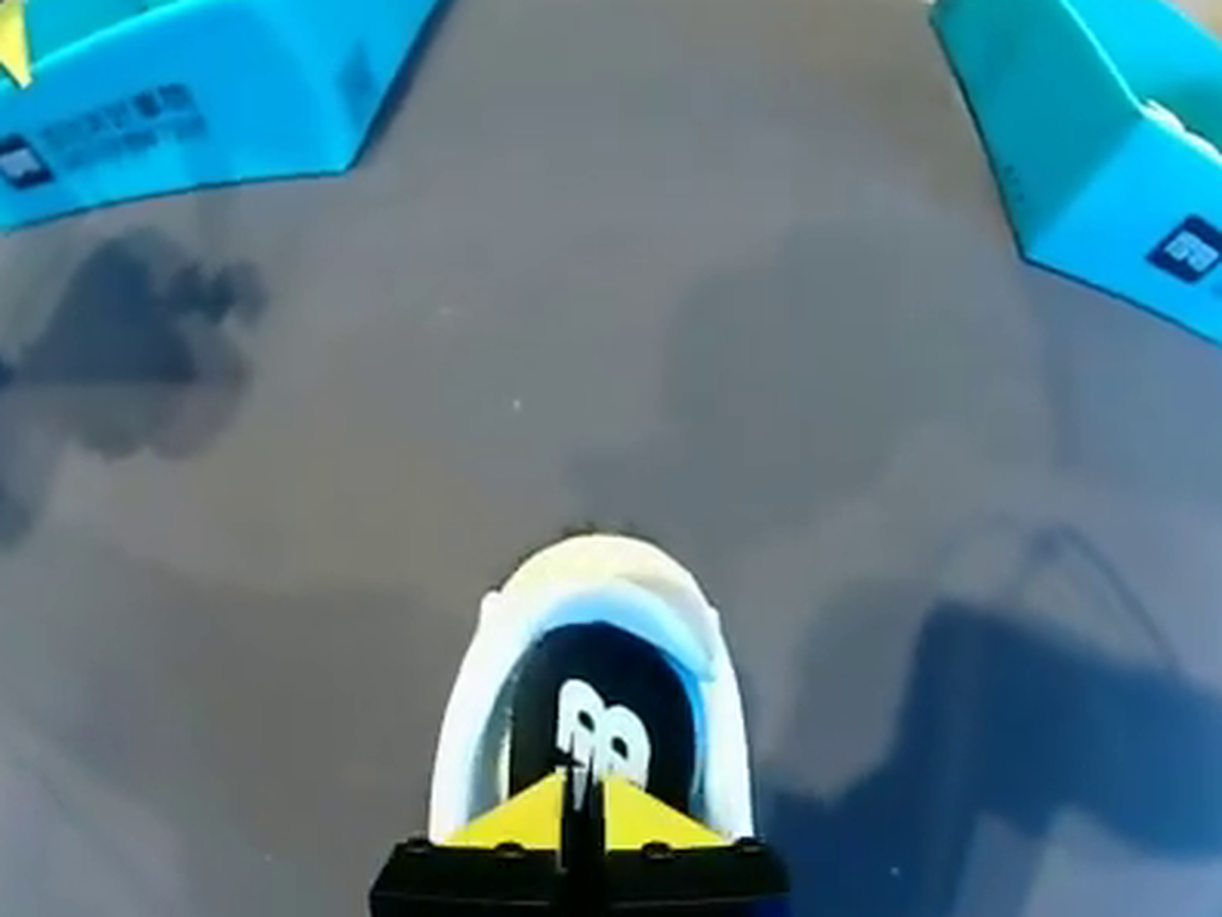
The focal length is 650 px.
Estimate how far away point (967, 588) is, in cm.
26.2
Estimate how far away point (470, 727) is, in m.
0.166
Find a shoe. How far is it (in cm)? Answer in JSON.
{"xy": [594, 668], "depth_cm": 16.9}
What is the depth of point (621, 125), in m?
0.323
